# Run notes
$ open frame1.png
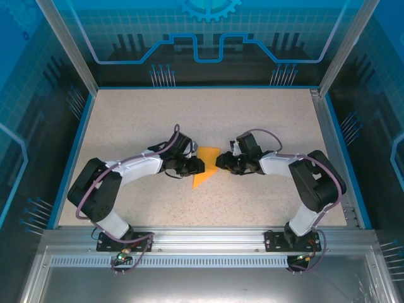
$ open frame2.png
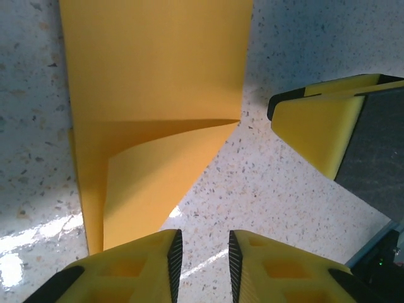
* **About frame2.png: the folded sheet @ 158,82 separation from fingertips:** 79 mm
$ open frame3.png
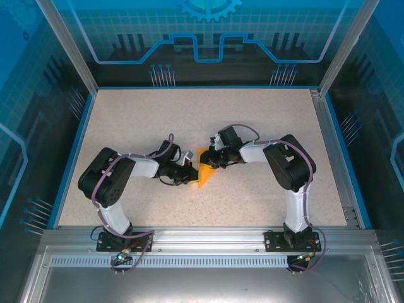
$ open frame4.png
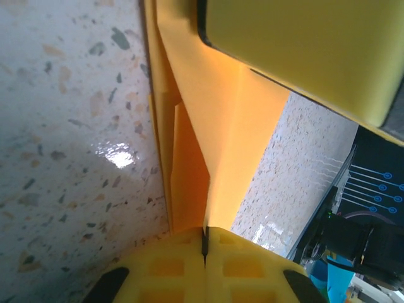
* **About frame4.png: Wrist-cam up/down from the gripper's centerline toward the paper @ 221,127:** Up
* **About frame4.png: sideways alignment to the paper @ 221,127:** 5 mm to the right
